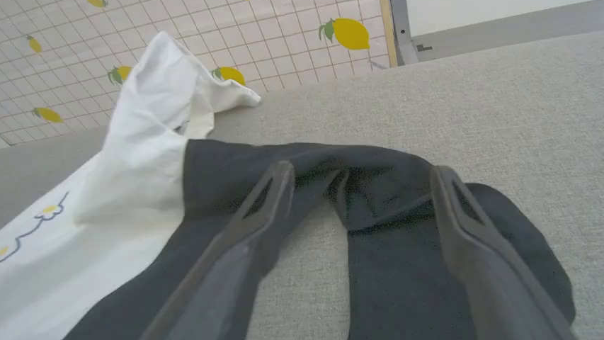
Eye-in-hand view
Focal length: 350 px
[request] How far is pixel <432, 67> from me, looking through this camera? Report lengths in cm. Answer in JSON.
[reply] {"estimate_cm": 34.7}
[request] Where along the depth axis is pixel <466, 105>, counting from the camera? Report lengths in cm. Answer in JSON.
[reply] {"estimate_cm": 27.5}
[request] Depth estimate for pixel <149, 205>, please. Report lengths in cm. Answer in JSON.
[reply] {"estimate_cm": 26.6}
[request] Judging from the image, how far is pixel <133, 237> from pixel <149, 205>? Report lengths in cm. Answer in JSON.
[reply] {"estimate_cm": 2.6}
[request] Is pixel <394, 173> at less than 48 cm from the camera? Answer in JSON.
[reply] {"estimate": true}
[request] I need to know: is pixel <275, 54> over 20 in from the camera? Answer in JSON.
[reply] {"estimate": true}
